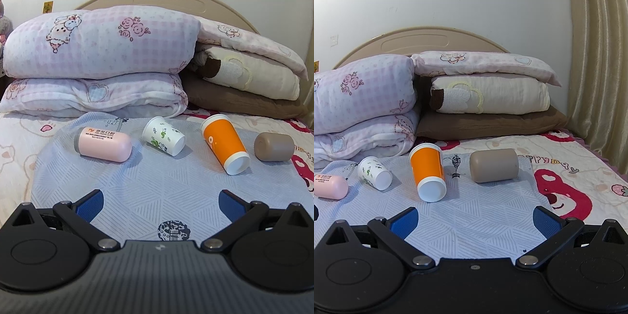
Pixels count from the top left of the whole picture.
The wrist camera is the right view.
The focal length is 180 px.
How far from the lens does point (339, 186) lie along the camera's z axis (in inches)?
13.29

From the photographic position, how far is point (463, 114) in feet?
2.213

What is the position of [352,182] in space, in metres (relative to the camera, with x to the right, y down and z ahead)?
(-0.316, 0.063, 0.401)

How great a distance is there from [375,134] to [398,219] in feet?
1.636

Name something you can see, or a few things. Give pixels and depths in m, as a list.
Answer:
- orange cup [427, 172]: 0.360 m
- bed [595, 174]: 0.495 m
- curtain [619, 84]: 0.677 m

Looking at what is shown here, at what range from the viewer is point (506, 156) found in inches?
15.89

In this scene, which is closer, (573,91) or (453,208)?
(453,208)

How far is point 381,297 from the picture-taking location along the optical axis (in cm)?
3.4

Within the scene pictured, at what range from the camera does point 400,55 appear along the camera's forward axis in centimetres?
48.1

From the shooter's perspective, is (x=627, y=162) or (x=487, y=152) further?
(x=627, y=162)

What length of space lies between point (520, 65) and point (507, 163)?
1.498 ft

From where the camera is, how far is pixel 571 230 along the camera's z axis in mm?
71

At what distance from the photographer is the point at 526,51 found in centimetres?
100.7

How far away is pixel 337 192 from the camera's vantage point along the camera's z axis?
13.05 inches

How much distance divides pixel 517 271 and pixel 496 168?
35.1 cm

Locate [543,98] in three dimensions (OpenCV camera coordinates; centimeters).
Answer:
(29.4, -24.6, 67.0)

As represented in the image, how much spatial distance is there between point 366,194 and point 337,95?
331 mm

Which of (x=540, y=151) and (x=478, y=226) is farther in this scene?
(x=540, y=151)
